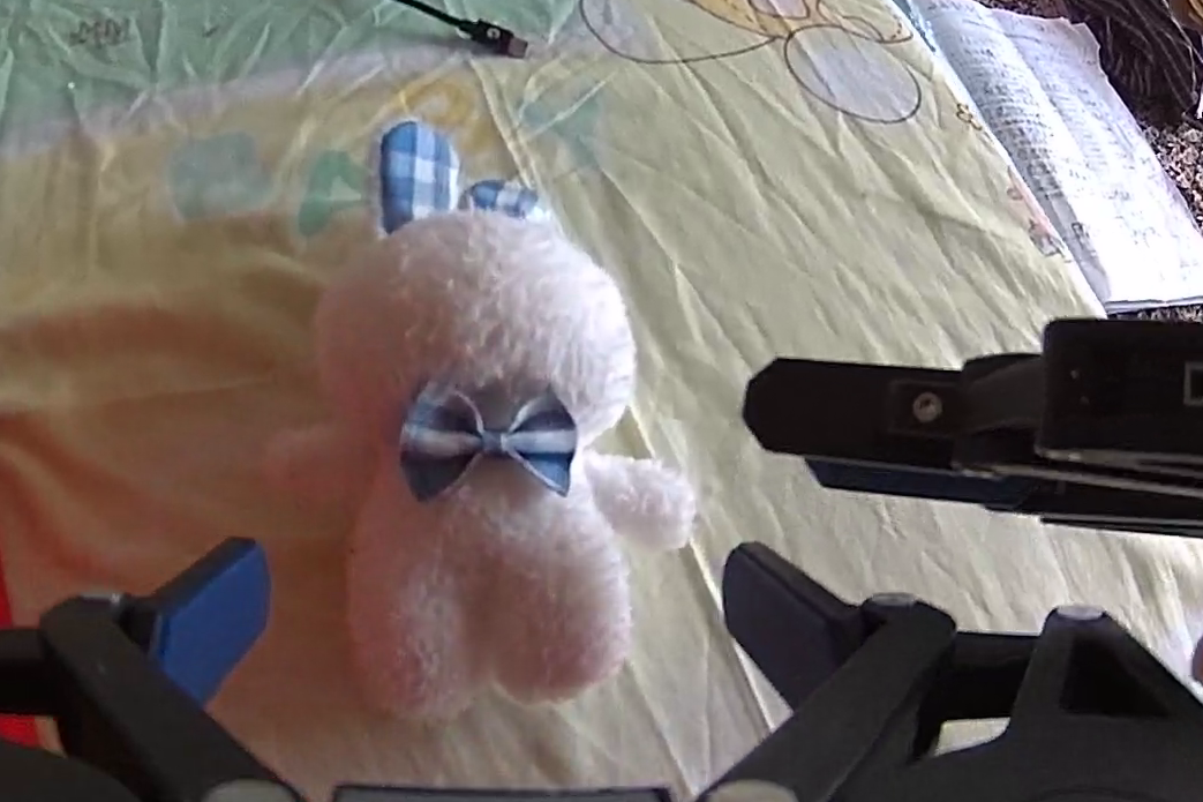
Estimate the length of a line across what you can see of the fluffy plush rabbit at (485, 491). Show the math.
Physical size ≈ 11.8 cm
Edge pixels: (387, 233), (563, 698)
Size in pixels = √((563 - 387)² + (698 - 233)²) = 497 px
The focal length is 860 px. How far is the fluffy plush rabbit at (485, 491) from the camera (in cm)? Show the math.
Distance = focal length · physical size / size in pixels = 860 · 11.8 / 497 = 20.4 cm
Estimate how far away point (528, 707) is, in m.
0.213
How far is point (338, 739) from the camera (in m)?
0.204
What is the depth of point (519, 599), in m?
0.193
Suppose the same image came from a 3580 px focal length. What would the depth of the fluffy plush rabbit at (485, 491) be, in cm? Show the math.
Distance = focal length · physical size / size in pixels = 3580 · 11.8 / 497 = 85.0 cm
